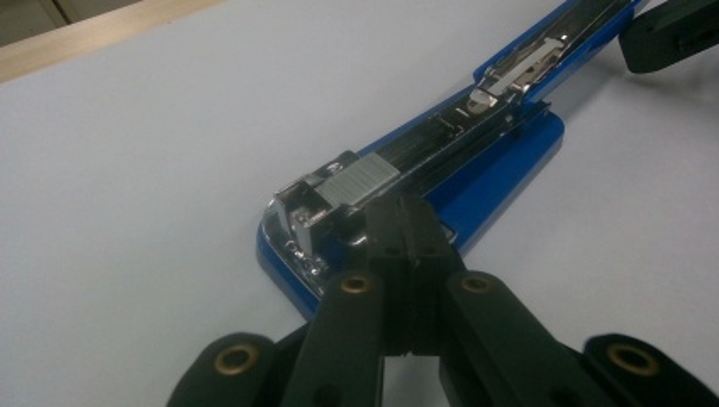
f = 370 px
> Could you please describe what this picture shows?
An opened blue stapler with a strip of staples inside lies on a white surface, with the black jaws of a gripper reaching over it.
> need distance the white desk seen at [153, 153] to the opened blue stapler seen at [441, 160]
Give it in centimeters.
Looks like 13 cm.
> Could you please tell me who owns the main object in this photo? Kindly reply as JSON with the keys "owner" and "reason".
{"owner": null, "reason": "The photo does not show who owns the object, so I cannot tell."}
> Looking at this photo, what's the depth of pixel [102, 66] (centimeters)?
21 cm.
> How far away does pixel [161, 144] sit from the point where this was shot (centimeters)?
The depth is 17 cm.
